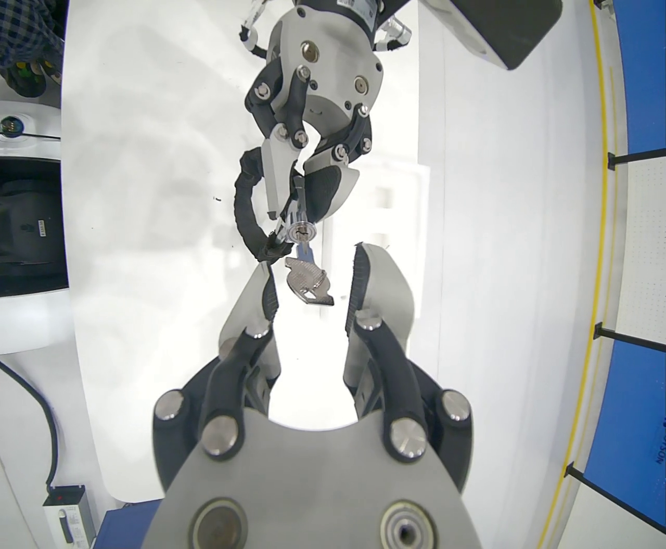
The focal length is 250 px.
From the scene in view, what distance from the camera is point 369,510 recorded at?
45mm

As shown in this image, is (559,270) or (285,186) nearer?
(285,186)

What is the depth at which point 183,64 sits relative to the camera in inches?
14.03

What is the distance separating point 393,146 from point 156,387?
1.981 feet

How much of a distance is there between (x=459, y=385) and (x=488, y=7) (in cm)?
183.8

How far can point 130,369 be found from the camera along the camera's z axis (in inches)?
14.94

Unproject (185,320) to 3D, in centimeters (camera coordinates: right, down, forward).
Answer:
(-22.3, 8.9, 39.9)

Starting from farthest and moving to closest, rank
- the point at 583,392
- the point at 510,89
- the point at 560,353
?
the point at 583,392
the point at 560,353
the point at 510,89

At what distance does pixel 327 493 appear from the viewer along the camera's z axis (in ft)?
0.16

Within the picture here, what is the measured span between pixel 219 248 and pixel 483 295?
1604mm

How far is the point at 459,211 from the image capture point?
1.36 metres

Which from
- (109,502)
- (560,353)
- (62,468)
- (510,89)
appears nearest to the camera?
(62,468)

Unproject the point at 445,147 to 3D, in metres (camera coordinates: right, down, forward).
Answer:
(0.655, -0.629, 1.291)

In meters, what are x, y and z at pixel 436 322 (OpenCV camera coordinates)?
(0.642, 0.325, 1.389)

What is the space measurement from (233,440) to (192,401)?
23 millimetres

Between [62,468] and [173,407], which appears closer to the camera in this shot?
[173,407]

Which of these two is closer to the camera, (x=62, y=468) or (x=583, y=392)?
(x=62, y=468)

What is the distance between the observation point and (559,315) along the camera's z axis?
1812mm

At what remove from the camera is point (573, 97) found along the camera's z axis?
5.449 ft

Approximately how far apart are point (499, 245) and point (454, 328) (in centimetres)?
60.2

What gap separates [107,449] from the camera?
1.239ft

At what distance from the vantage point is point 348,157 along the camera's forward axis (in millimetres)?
168

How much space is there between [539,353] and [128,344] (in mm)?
2459
